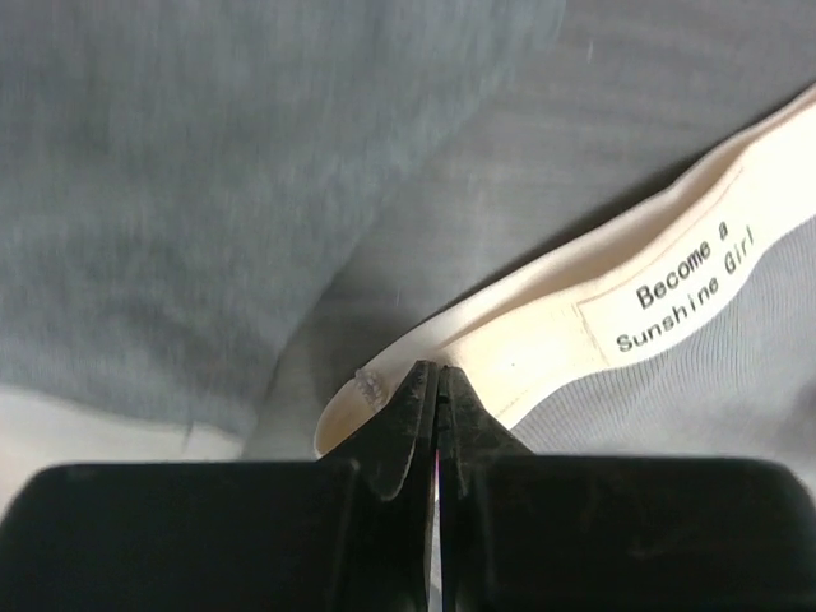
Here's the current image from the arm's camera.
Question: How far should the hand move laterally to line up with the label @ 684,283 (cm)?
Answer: Right: 7.0 cm.

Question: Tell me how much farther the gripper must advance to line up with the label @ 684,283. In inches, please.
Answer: About 0.9 in.

